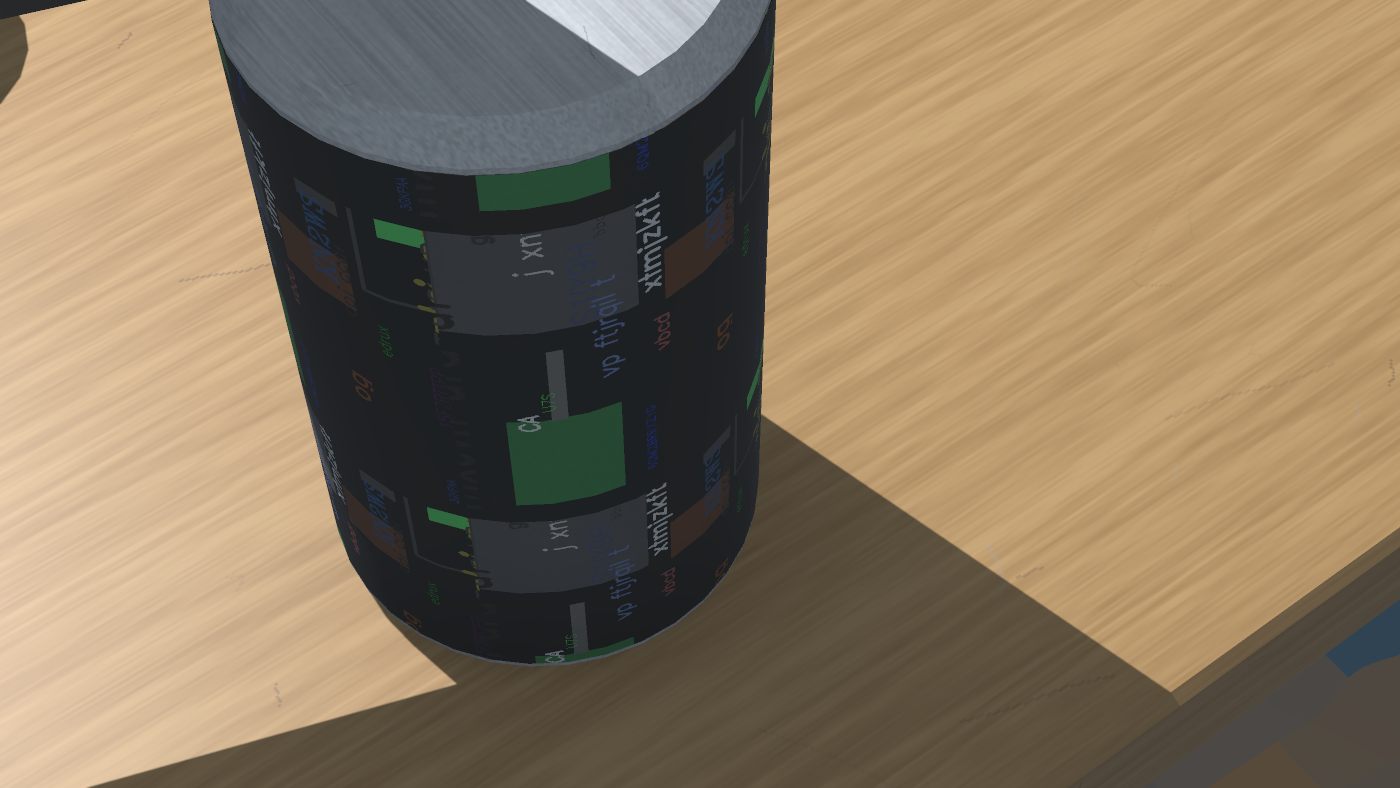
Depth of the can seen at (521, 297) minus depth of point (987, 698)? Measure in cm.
-7.6 centimetres
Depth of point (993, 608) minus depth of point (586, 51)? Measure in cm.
10.0 centimetres
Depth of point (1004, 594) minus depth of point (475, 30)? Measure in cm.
9.9 centimetres
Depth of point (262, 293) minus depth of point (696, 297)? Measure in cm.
10.3 centimetres
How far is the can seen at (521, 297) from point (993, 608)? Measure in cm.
11.6 centimetres
